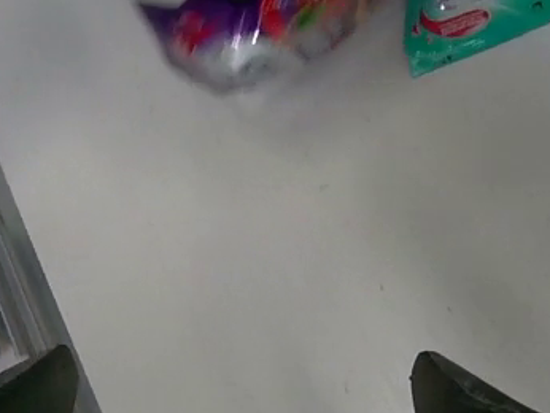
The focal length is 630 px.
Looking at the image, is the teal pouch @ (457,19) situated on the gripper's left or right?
right
